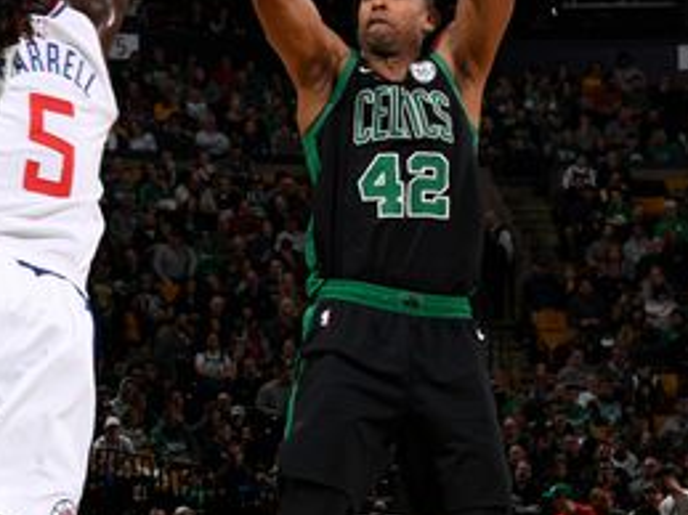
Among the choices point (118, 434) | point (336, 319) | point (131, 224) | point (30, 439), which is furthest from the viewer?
point (131, 224)

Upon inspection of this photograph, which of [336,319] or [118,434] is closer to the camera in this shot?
[336,319]

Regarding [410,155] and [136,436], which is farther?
[136,436]

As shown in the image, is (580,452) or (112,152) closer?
(580,452)

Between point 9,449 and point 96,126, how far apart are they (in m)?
0.87

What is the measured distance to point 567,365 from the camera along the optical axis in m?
31.4

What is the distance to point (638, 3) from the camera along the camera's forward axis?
41.5 metres

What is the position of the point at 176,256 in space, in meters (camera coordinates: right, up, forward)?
(-2.14, 0.02, 32.27)

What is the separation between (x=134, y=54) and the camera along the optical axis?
128 feet

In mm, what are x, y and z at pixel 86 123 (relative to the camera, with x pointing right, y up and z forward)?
(-590, 307, 5780)

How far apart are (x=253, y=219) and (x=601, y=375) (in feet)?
17.2

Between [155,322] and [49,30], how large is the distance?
25422 mm

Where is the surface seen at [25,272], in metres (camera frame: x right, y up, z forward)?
(-0.70, -0.03, 5.52)

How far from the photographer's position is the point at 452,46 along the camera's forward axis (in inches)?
282

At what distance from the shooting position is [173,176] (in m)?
34.7

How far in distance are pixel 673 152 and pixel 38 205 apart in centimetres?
3154

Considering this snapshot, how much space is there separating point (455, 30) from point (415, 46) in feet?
0.44

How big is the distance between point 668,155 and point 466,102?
29.9 m

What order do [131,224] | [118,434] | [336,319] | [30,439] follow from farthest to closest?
1. [131,224]
2. [118,434]
3. [336,319]
4. [30,439]

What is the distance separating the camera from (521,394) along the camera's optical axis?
30727 mm

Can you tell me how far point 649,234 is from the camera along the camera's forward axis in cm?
3457

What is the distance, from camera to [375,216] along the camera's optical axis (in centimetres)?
689

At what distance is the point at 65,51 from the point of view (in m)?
5.82
